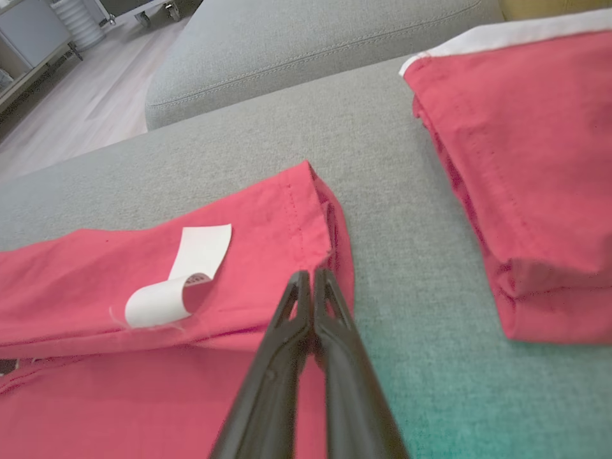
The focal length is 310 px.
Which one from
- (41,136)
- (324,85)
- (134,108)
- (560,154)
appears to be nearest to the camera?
(560,154)

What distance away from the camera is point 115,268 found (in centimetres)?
15.6

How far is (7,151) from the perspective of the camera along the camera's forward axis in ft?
5.689

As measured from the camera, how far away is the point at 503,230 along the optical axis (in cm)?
11.3

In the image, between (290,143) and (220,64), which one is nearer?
(290,143)

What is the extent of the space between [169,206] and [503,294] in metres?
0.200

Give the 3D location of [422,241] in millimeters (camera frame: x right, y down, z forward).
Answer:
(54, 6, 145)

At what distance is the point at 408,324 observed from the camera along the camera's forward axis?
4.87 inches

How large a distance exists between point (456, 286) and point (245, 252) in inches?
3.61

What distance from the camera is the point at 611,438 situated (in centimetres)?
8.6

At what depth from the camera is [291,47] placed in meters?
0.448

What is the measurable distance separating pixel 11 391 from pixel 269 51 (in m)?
0.460

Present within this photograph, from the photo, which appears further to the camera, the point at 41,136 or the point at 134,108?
the point at 41,136

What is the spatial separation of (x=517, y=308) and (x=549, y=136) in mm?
66

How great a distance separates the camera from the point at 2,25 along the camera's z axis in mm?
1935

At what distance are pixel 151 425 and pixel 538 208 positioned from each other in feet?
0.566

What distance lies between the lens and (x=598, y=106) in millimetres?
115

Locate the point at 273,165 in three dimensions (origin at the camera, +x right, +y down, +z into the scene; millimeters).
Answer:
(-22, -42, 214)

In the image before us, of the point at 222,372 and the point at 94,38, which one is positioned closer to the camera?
the point at 222,372

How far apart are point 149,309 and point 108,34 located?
3548 mm

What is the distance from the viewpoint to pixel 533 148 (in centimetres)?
12.1

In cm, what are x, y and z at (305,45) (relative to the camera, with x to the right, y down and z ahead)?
(0.0, -24.7, 44.2)

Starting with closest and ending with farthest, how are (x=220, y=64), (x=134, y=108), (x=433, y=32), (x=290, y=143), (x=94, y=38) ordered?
1. (x=290, y=143)
2. (x=433, y=32)
3. (x=220, y=64)
4. (x=134, y=108)
5. (x=94, y=38)
